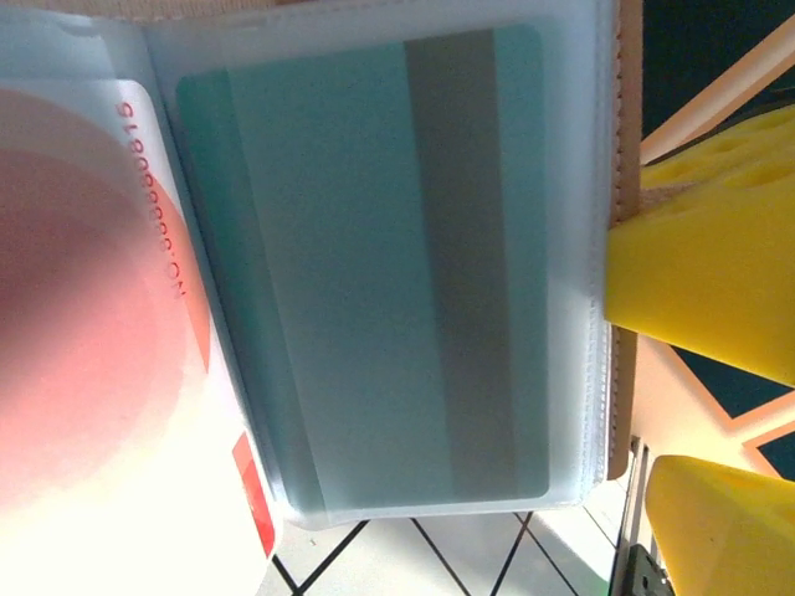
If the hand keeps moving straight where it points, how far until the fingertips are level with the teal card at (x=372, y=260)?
0.7 centimeters more.
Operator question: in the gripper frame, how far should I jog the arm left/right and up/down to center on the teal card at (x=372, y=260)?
Shift 0.5 centimeters to the left and 4.2 centimeters up.
